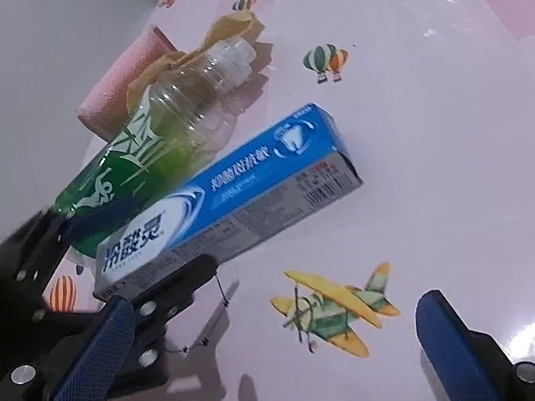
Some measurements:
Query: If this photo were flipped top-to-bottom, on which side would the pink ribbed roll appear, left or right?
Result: Left
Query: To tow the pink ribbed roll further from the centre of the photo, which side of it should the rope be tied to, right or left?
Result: Left
